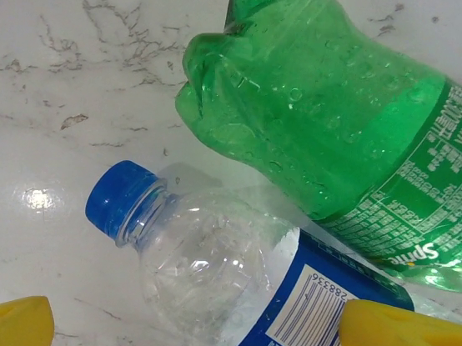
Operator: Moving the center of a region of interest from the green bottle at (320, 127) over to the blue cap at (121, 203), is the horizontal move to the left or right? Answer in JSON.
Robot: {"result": "left"}
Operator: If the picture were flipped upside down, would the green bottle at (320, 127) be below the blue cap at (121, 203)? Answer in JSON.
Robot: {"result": "yes"}
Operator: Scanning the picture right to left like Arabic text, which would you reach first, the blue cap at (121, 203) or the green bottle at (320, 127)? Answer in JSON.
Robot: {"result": "the green bottle"}
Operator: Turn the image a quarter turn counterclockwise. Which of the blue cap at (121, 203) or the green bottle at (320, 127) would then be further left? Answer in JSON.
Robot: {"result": "the green bottle"}
